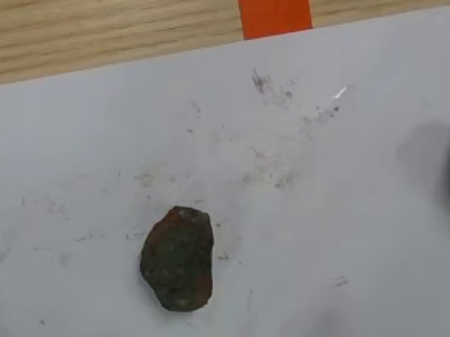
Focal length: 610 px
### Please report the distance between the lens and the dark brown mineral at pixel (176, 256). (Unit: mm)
Somewhere near 162 millimetres.

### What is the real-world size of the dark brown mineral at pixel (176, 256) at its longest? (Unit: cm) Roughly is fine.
I'd say 3 centimetres.

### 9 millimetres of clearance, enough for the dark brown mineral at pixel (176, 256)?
no

